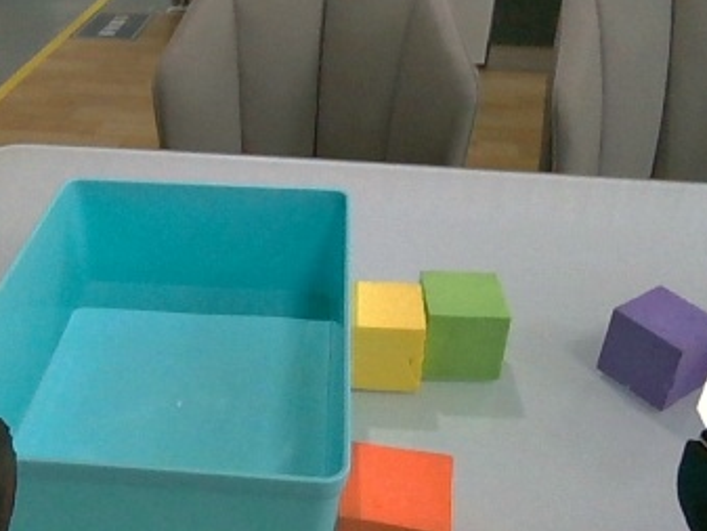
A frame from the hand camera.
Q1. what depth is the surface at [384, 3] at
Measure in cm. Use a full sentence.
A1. The depth of the surface at [384, 3] is 106.8 cm.

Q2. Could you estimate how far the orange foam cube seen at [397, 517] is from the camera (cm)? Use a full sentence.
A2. From the lens, the orange foam cube seen at [397, 517] is about 45.5 cm away.

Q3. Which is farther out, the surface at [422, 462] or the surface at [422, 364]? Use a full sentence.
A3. Ranking the surface at [422, 462] and the surface at [422, 364] by depth, the farther comes out as the surface at [422, 364].

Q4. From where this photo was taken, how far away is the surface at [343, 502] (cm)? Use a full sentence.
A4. The range from the camera to the surface at [343, 502] is 46.0 cm.

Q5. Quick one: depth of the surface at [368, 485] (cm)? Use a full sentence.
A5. Measured from the camera, the surface at [368, 485] is 47.2 cm away.

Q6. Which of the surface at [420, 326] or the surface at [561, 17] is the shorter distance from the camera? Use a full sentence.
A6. Out of the surface at [420, 326] and the surface at [561, 17], closest to the camera is the surface at [420, 326].

